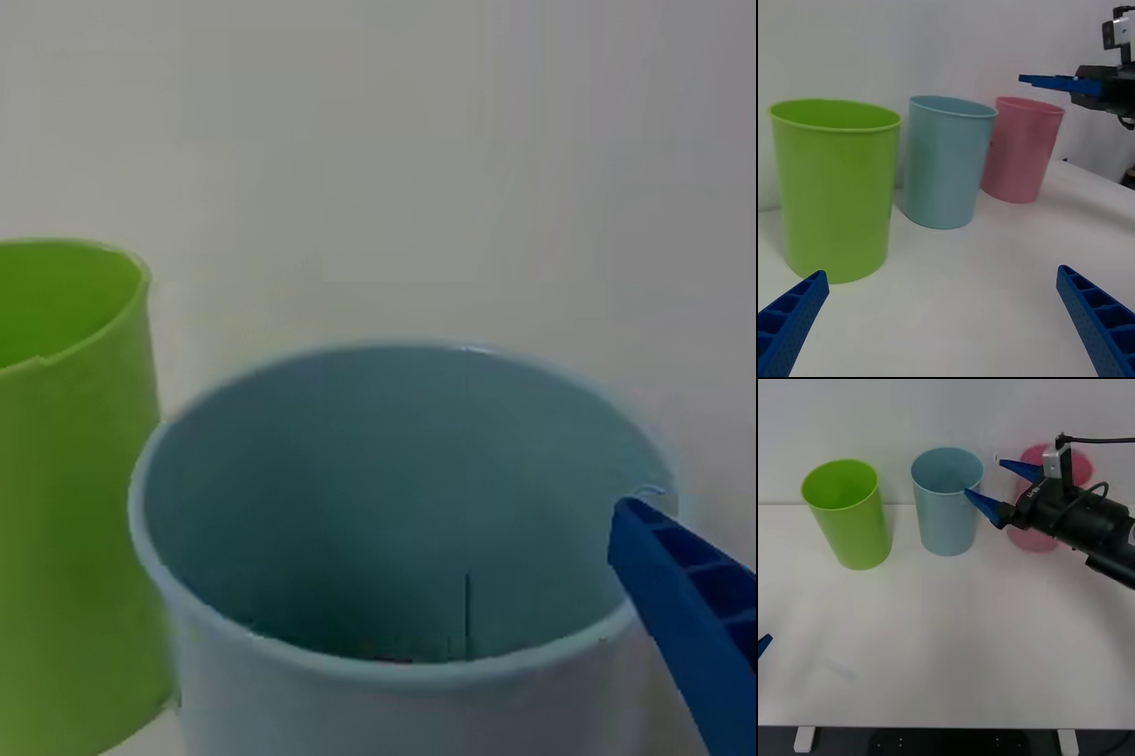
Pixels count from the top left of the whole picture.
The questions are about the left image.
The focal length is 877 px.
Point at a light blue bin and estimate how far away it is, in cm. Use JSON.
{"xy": [397, 681], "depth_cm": 19.3}
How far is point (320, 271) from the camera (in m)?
0.489
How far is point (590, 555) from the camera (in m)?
0.314
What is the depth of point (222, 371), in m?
0.604
